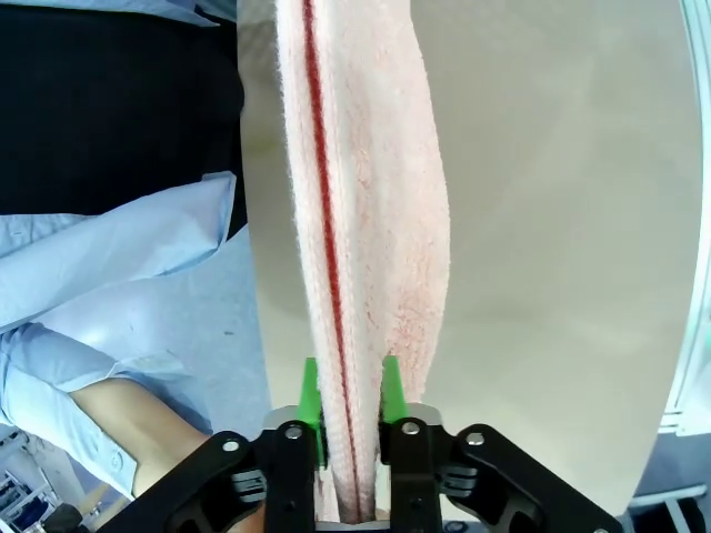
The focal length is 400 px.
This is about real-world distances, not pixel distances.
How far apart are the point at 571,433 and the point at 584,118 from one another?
0.416 meters

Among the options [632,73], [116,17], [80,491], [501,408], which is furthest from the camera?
[80,491]

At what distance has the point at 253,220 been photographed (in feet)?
1.721

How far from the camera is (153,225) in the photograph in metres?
0.358

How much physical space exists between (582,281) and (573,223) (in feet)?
0.234

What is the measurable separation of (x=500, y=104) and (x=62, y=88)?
462mm

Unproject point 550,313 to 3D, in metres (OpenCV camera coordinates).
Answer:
(0.239, 0.050, 0.453)

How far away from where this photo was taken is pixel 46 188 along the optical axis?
295 mm

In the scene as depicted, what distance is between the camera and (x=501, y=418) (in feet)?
1.647

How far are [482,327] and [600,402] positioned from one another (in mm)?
209

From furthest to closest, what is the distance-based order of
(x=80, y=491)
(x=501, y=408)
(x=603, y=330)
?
(x=80, y=491), (x=501, y=408), (x=603, y=330)

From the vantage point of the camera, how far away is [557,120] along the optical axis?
39.7 centimetres

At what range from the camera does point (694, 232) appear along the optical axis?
14.75 inches

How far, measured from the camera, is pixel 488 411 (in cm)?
50.4

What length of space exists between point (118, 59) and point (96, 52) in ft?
0.094

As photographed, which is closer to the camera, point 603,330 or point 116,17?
point 116,17

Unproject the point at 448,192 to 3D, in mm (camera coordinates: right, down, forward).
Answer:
(108, -92, 452)

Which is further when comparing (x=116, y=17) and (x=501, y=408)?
(x=501, y=408)

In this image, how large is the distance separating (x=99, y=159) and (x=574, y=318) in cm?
56.5

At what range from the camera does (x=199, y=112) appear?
44.0 centimetres

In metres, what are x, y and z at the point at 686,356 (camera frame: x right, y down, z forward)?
(0.596, 0.152, 0.539)

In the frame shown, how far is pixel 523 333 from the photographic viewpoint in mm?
468

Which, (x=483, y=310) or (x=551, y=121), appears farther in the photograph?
(x=483, y=310)
